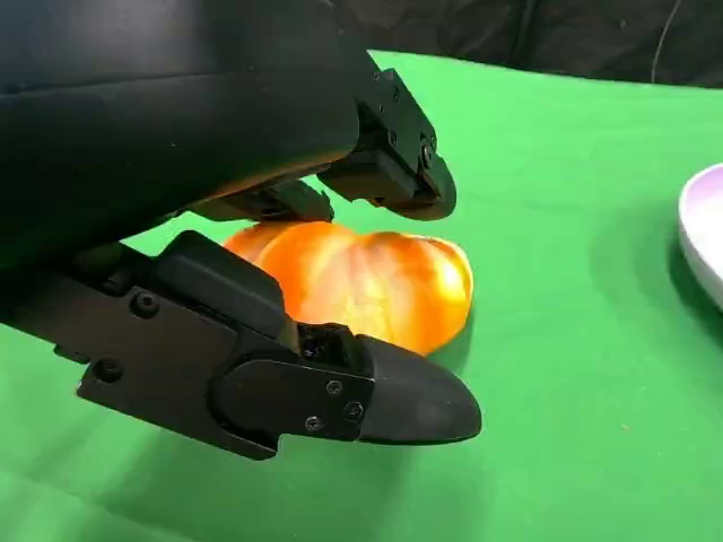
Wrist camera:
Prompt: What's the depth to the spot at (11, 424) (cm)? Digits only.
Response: 15.8

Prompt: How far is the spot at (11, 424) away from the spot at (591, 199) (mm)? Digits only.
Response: 309

